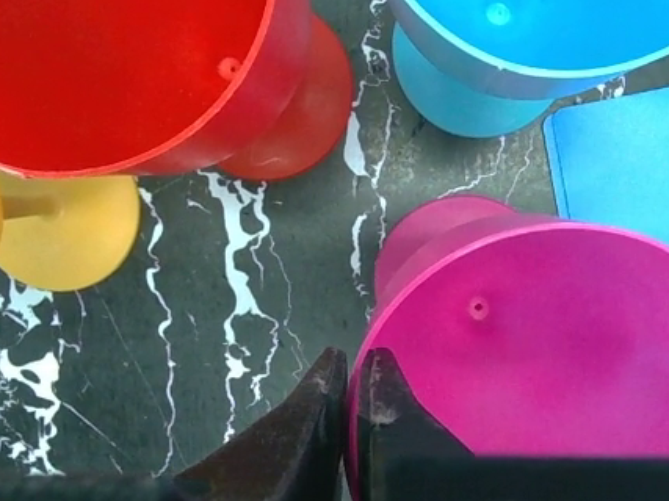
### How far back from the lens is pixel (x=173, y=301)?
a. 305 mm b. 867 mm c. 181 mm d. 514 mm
a. 305 mm

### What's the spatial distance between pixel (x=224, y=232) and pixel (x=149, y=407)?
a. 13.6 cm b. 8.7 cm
b. 8.7 cm

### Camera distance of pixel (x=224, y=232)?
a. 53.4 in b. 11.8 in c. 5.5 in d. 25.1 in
b. 11.8 in

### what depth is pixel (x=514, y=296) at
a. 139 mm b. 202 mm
b. 202 mm

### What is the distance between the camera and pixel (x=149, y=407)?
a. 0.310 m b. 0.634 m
a. 0.310 m

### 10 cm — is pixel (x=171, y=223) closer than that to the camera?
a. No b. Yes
a. No

